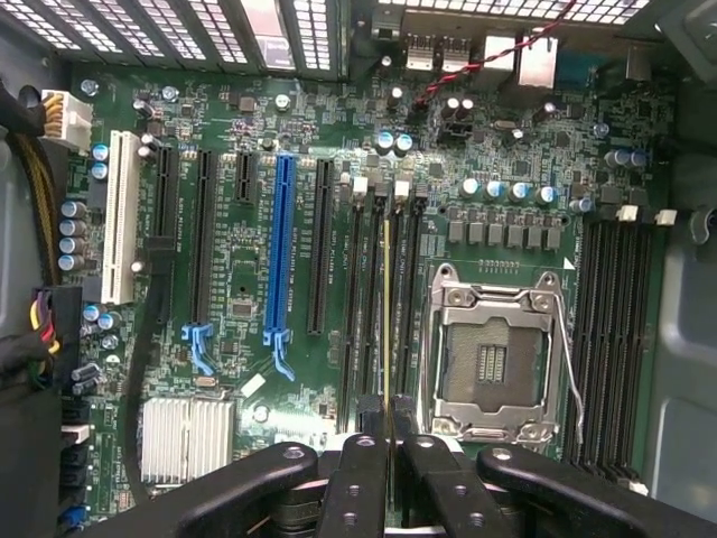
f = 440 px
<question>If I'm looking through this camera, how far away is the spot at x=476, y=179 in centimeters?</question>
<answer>23.5</answer>
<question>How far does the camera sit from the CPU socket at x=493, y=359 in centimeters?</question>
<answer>23.6</answer>
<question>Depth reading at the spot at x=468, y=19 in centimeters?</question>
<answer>19.9</answer>
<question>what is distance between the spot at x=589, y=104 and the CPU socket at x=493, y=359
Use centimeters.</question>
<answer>14.7</answer>
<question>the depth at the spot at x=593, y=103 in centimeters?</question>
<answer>23.7</answer>
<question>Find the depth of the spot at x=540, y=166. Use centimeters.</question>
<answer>23.6</answer>
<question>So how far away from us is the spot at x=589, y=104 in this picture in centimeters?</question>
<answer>23.7</answer>
